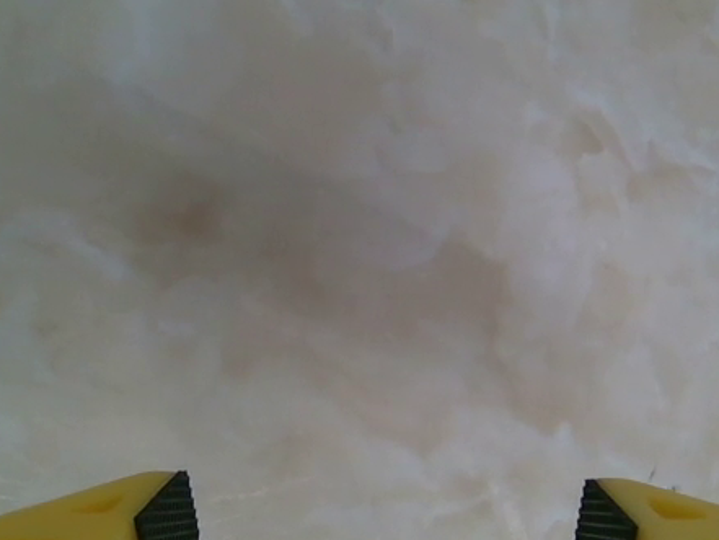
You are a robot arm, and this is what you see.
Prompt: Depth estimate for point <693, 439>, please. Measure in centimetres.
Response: about 19.4 cm

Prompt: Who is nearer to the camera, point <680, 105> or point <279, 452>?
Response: point <279, 452>

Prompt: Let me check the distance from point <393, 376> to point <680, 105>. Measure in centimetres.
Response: about 12.2 cm

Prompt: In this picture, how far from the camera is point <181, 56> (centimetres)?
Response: about 15.5 cm

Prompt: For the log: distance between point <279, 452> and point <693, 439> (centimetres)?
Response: about 12.8 cm

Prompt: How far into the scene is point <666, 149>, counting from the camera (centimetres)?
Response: about 19.1 cm

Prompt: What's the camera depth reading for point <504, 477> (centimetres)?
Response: about 17.7 cm

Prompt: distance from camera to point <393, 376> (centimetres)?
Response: about 16.9 cm

